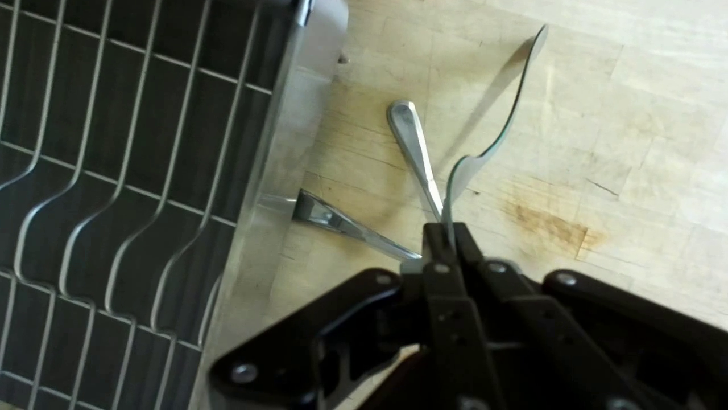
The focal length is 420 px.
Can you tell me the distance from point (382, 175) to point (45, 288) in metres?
0.243

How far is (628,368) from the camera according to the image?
0.336 ft

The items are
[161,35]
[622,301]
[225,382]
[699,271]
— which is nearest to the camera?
[225,382]

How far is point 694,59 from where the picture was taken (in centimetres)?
25.8

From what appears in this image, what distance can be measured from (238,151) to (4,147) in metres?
0.160

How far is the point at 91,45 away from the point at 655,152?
36.1 cm

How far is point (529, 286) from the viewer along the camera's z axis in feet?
0.388

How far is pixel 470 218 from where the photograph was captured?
0.952ft

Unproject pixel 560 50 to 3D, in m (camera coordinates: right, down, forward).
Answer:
(0.124, -0.100, 0.267)

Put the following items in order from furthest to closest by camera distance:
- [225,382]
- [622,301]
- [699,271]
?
1. [699,271]
2. [622,301]
3. [225,382]

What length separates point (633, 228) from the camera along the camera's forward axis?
0.277 metres

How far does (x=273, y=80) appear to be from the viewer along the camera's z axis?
9.76 inches

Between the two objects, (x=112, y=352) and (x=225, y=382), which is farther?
(x=112, y=352)

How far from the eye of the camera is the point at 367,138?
0.291m

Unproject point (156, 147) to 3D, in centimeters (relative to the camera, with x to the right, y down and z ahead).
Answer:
(-13.2, -3.7, 26.2)

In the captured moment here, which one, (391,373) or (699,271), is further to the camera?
(699,271)

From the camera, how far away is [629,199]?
0.900ft

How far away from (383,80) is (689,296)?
0.250m

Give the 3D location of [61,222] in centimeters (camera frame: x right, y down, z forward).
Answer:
(-20.2, 1.1, 27.7)

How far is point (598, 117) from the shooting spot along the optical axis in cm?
27.0

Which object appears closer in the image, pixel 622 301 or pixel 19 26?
pixel 622 301

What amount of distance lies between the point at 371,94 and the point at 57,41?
0.651 feet

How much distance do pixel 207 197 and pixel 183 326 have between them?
0.289ft
